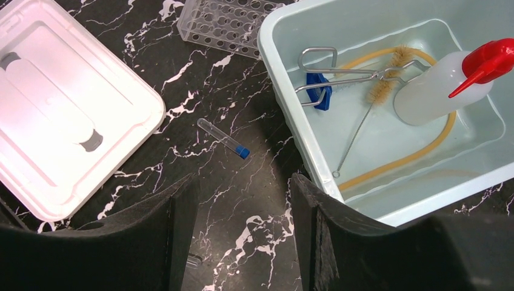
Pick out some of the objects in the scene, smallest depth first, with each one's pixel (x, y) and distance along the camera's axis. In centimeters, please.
light blue plastic bin: [477, 154]; 29.1 cm
test tube: [243, 152]; 35.3 cm
blue plastic part: [243, 152]; 35.3 cm
blue plastic part: [314, 94]; 35.4 cm
white plastic lid: [72, 113]; 36.6 cm

